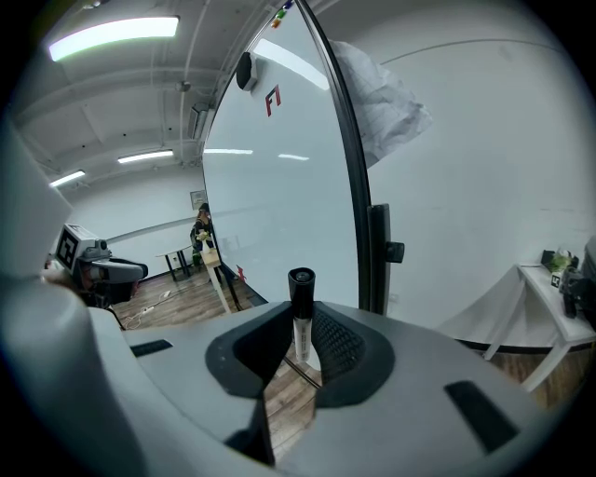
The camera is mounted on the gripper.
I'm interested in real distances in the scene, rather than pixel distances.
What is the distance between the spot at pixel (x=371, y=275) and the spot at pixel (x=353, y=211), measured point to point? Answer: Approx. 3.4 inches
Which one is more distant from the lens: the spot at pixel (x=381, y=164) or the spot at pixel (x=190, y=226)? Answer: The spot at pixel (x=190, y=226)
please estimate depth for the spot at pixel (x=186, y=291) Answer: Approx. 88.0 inches
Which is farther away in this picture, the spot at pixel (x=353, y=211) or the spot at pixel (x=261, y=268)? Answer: The spot at pixel (x=261, y=268)
